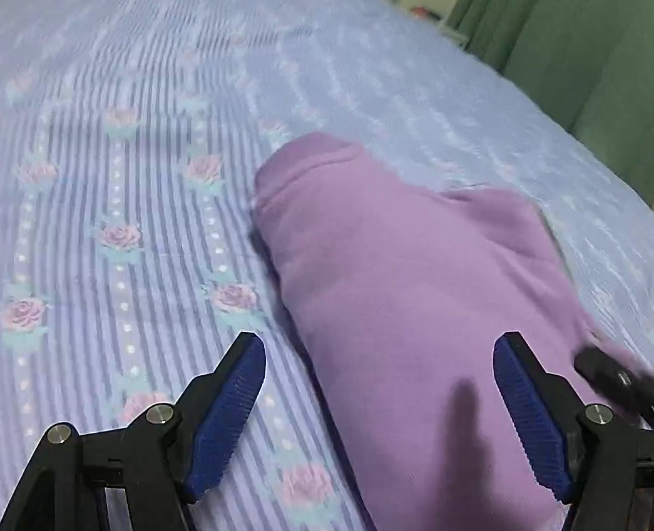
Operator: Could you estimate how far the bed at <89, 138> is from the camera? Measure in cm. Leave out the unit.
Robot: 19.0
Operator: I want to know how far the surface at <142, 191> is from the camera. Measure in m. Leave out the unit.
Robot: 0.182
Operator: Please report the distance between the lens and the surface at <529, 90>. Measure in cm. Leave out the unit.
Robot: 142.5
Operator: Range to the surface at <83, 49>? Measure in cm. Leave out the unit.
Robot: 26.1
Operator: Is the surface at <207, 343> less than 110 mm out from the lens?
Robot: no
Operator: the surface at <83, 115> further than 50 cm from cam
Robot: no
